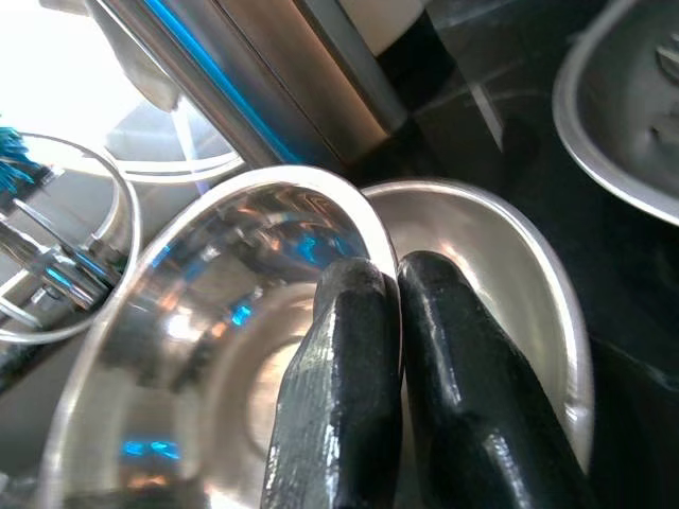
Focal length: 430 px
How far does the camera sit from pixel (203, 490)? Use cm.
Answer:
14.8 cm
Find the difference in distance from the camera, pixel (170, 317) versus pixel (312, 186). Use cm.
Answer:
4.4 cm
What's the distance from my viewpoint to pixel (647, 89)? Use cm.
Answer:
14.7 cm
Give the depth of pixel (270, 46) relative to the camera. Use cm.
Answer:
22.4 cm
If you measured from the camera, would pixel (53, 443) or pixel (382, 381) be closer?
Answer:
pixel (382, 381)
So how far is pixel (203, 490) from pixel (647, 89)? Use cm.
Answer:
20.9 cm
